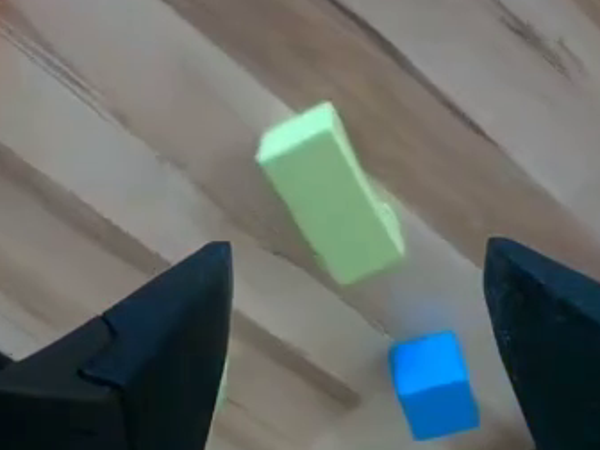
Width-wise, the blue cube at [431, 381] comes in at 3.1 cm.
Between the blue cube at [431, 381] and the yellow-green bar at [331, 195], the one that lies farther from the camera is the blue cube.
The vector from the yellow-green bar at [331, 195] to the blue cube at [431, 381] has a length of 10.1 cm.
